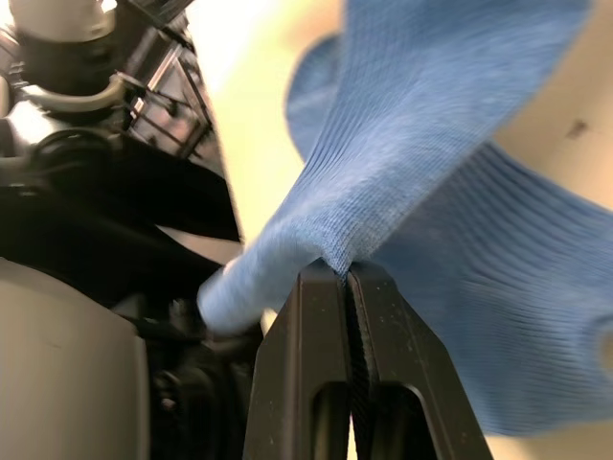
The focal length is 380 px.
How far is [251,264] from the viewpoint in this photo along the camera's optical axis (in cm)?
13.7

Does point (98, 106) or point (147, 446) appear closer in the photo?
point (147, 446)

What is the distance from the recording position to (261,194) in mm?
241

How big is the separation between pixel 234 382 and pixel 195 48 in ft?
1.071

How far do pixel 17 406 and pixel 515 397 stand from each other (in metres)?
0.209

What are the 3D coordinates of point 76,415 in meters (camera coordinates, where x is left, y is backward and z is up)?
(0.119, -0.194, -0.097)

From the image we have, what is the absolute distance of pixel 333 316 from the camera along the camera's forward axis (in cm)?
6.7

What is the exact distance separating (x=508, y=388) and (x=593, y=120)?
0.091m

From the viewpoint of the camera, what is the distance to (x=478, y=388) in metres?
0.117

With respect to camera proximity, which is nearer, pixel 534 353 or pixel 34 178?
pixel 534 353

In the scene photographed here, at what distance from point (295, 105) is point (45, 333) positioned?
0.191m

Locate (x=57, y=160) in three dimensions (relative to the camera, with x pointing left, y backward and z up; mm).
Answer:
(196, -294, 55)

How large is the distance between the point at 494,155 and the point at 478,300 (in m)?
0.049

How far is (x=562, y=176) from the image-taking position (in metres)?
0.122

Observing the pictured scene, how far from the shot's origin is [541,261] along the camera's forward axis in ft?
0.375

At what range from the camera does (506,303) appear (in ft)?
0.388

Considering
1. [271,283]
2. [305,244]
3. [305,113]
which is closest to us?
[305,244]

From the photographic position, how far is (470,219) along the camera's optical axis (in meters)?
0.127

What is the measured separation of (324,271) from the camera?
8.0 centimetres

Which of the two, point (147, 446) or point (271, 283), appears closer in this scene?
point (271, 283)

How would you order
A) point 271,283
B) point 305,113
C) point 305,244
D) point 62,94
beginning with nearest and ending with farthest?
point 305,244 < point 271,283 < point 305,113 < point 62,94

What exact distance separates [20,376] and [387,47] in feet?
0.754

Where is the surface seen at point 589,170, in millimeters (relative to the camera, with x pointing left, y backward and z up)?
(-91, -118, 19)
